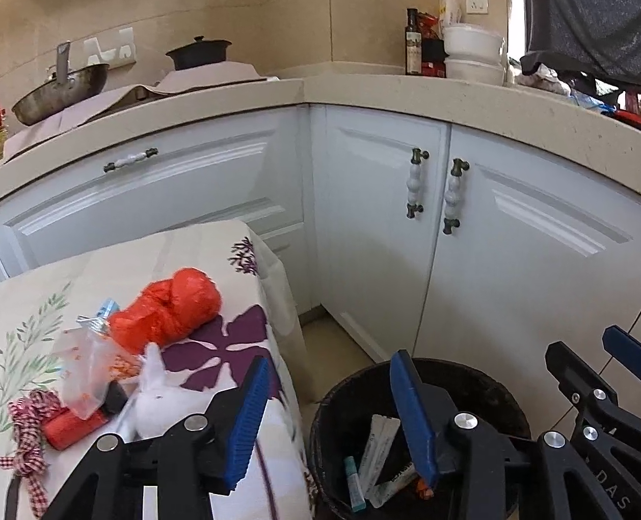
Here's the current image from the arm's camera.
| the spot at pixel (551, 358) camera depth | 0.125 meters. |
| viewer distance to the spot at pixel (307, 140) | 0.725 meters. |
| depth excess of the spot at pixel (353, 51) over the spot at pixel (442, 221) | 0.258 meters. |
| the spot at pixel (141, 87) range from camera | 0.503 meters. |
